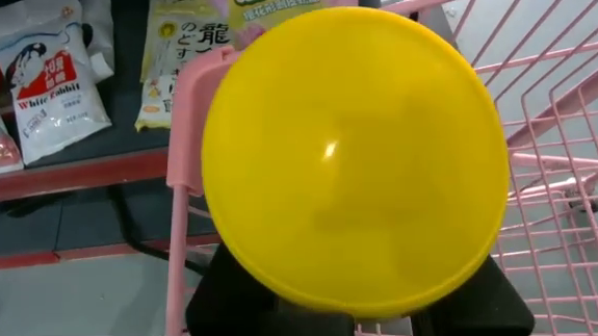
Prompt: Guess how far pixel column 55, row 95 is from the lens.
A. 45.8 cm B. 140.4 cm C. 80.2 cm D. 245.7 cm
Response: A.

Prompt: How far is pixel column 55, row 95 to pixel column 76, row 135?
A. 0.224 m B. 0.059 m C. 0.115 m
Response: B.

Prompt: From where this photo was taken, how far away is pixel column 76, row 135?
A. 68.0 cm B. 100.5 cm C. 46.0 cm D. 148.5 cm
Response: C.

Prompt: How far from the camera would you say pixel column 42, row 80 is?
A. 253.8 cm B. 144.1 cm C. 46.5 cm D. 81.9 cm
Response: C.

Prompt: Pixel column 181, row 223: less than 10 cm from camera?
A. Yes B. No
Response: B.

